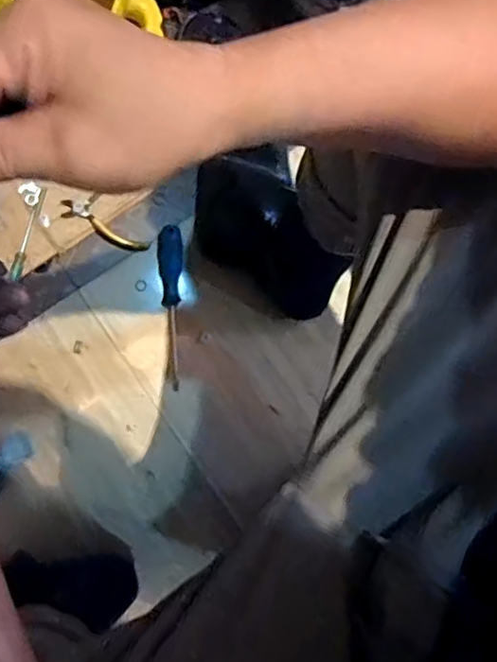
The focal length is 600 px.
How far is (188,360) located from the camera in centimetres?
74.5

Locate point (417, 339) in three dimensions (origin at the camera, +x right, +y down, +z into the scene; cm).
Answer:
(10.1, 0.3, 39.7)

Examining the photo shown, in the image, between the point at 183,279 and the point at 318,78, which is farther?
the point at 183,279

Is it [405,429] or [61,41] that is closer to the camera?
[61,41]

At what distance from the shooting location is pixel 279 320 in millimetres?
774

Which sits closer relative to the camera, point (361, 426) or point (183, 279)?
point (361, 426)

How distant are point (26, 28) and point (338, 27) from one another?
13.1 cm

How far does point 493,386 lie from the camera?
1.316 ft

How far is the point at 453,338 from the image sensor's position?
1.296ft

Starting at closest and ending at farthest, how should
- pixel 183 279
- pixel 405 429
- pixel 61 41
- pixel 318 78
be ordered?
pixel 61 41, pixel 318 78, pixel 405 429, pixel 183 279

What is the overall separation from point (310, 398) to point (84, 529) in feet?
1.011

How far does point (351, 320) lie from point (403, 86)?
19.3 cm

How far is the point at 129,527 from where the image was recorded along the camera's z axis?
0.711m

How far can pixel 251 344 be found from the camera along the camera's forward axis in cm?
76.7

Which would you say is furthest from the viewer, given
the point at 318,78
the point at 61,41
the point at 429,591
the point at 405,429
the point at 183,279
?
the point at 183,279

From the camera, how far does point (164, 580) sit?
0.703 meters

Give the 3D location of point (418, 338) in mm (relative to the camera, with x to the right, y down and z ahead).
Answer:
(102, 1, 397)

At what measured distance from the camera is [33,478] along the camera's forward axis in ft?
2.245

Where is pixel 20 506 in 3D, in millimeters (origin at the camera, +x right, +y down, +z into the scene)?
(-259, 195, 673)

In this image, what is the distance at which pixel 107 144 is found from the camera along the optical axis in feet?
0.657

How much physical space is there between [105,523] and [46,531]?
0.066m

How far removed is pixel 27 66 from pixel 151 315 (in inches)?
22.07

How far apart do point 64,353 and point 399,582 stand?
0.476 meters
